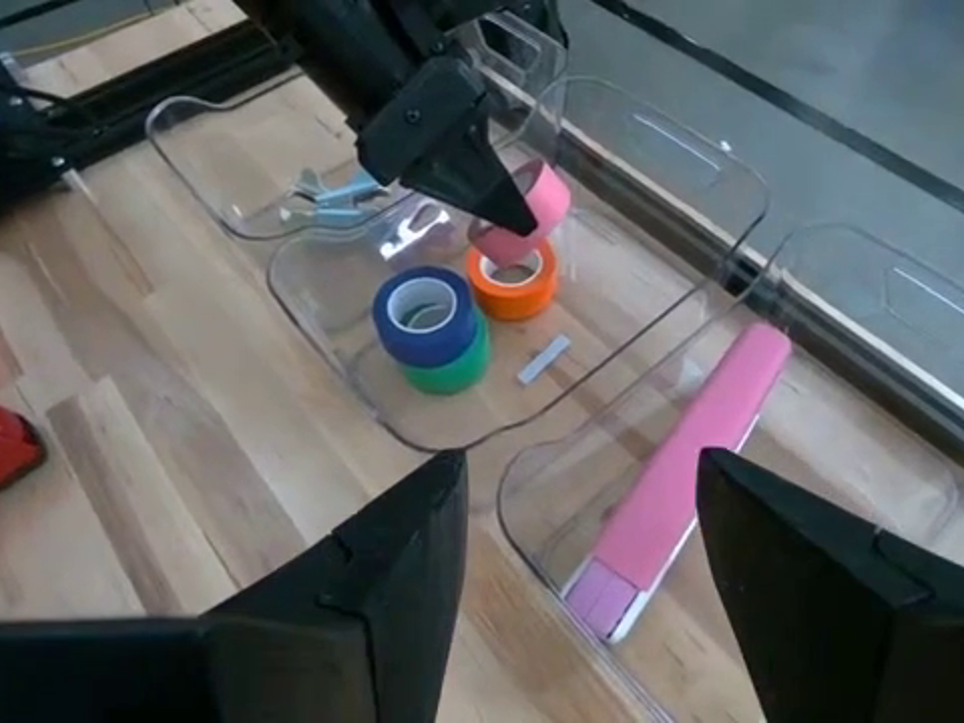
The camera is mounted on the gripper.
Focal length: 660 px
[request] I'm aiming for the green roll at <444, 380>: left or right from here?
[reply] Left.
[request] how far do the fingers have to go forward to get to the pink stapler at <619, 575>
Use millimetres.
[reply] 157 millimetres.
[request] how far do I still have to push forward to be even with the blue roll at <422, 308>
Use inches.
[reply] 12.0 inches.
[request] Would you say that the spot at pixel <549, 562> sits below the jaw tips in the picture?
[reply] Yes.
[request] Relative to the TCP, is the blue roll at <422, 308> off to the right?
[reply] No.
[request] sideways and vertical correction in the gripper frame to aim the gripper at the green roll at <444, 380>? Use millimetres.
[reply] Left 63 millimetres, down 100 millimetres.
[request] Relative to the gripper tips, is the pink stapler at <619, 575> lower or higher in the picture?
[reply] Lower.
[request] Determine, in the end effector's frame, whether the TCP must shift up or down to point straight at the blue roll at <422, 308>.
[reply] Down.
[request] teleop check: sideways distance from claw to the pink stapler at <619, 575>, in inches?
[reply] Right 1.3 inches.
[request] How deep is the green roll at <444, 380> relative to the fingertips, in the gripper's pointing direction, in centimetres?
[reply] 28.8 centimetres.
